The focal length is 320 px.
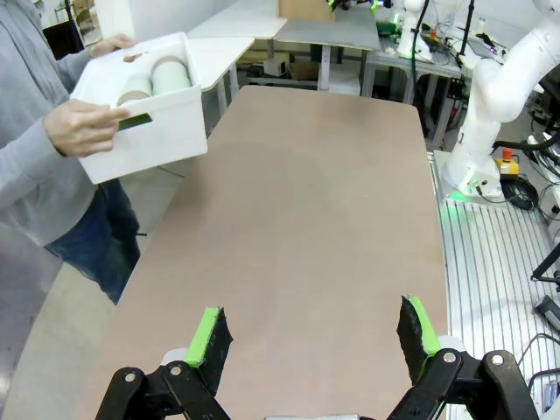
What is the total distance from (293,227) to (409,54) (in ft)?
5.443

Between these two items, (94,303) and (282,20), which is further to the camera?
(282,20)

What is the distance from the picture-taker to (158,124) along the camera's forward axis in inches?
17.90

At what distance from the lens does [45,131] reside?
0.350 meters

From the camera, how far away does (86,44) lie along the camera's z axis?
1772 millimetres

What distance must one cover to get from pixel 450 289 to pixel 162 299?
64.3 cm

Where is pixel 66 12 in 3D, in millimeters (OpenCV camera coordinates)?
(-1495, -1421, 1522)

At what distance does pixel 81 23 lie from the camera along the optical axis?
1784mm

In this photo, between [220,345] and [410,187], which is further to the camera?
[410,187]

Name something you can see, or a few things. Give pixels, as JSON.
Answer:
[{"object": "cups", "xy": [157, 78]}]

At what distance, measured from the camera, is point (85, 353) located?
125.3 cm

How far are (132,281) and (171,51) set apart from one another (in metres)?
0.490

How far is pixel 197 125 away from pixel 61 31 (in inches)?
79.92

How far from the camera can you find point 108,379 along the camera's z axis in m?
0.429

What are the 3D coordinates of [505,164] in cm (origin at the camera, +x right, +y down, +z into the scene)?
(76.4, -17.3, 88.4)

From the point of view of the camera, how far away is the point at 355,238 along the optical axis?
0.622 m

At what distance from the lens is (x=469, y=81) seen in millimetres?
1678

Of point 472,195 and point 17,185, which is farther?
point 472,195
